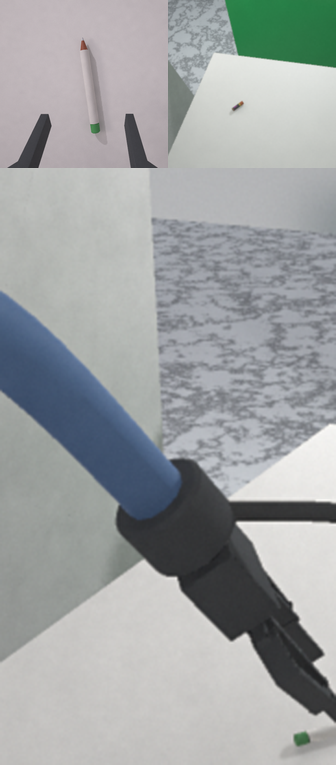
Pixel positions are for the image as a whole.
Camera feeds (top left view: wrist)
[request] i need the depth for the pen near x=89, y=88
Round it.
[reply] About 17 centimeters
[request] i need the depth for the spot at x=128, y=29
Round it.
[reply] About 17 centimeters
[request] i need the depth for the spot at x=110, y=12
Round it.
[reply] About 17 centimeters
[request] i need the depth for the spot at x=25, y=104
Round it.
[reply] About 19 centimeters
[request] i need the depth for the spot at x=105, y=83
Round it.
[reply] About 17 centimeters
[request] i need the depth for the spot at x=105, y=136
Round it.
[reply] About 18 centimeters
